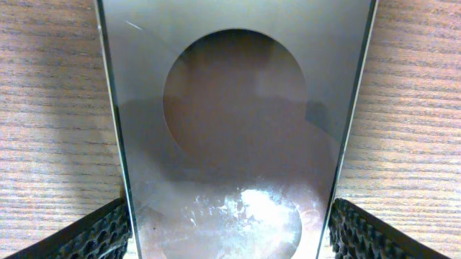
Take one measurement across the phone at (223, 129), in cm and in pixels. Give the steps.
Actual span ≈ 8.6 cm
Opposite edges: (115, 129), (348, 129)
Span in pixels = 348 - 115 = 233 px
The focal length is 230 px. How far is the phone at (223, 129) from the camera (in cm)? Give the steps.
Depth = focal length · actual span / span in pixels = 230 · 8.6 / 233 = 8.5 cm
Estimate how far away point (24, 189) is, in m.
0.090
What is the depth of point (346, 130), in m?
0.090
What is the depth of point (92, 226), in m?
0.072
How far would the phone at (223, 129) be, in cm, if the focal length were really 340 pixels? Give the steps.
Depth = focal length · actual span / span in pixels = 340 · 8.6 / 233 = 12.5 cm
